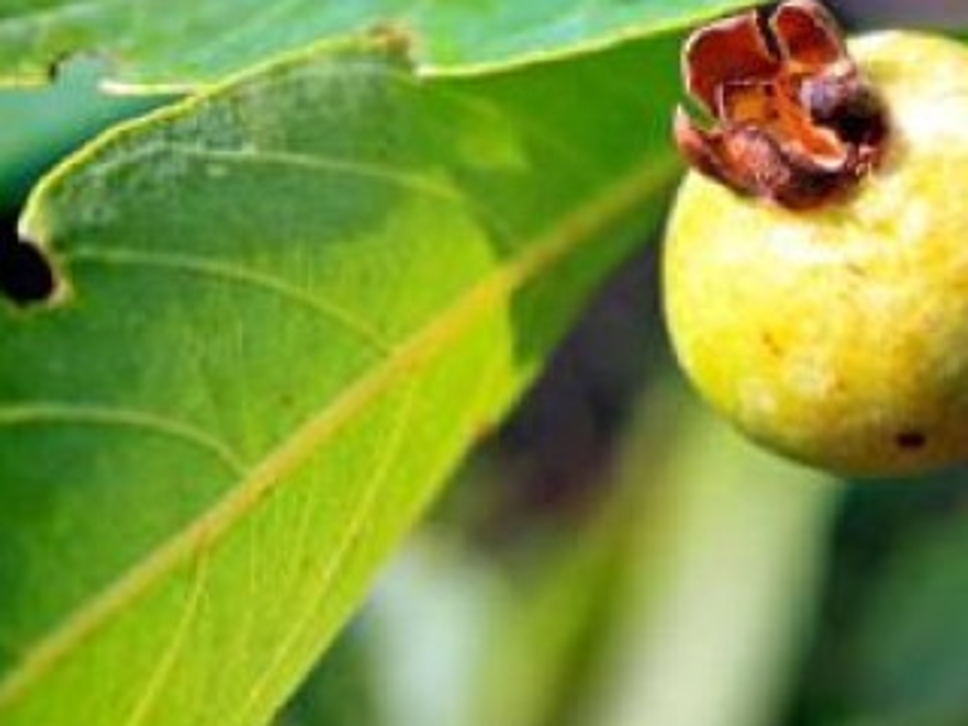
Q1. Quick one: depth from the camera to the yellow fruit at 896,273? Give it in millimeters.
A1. 321

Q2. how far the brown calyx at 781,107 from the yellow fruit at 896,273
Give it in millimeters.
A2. 16

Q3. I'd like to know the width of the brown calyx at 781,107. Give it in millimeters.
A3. 15

